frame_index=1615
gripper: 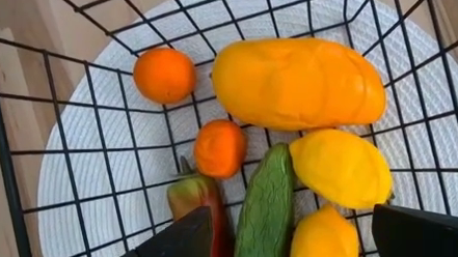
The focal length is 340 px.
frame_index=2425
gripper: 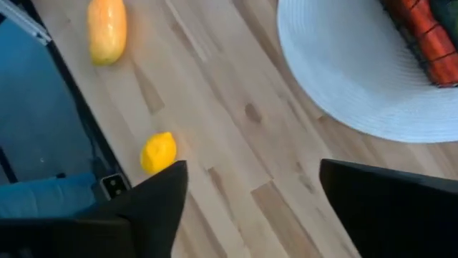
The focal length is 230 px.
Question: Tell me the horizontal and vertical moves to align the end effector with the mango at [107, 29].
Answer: 21.0 cm to the left, 7.7 cm up

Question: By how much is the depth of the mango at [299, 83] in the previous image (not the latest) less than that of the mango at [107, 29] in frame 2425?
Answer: 16.0 cm

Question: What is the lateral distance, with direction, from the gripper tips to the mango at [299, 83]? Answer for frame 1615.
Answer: 1.1 cm to the right

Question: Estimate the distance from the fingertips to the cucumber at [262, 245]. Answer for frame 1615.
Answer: 12.4 cm

